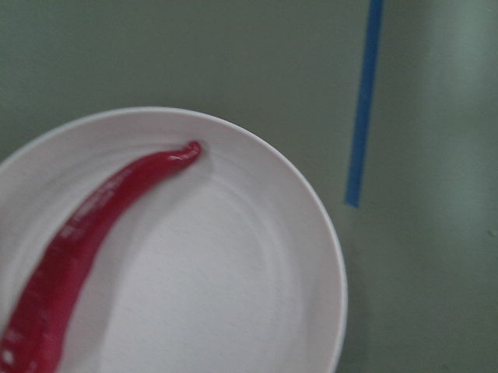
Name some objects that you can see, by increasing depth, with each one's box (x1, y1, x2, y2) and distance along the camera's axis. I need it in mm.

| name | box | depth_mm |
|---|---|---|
| white plate | [0, 108, 347, 373] | 220 |
| blue tape strip | [345, 0, 384, 207] | 249 |

